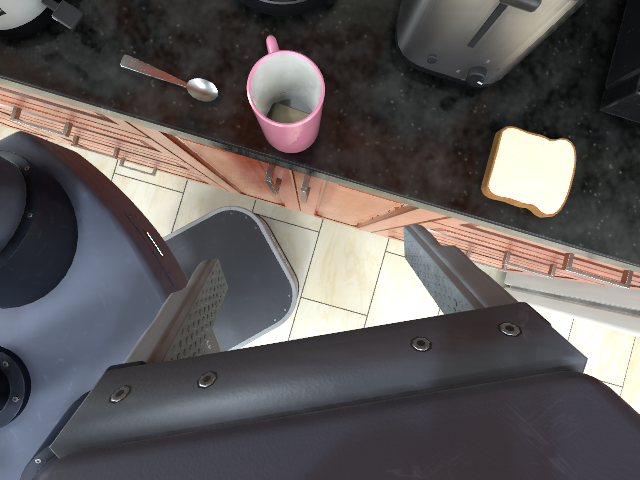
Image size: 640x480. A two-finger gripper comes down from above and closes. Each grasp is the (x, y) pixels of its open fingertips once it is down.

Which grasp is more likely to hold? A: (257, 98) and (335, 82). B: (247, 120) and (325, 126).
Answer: B

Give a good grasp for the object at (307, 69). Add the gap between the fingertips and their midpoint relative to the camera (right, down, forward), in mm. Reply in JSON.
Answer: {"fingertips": [[257, 128], [323, 120]], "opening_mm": 90, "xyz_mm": [-39, -154, 391]}

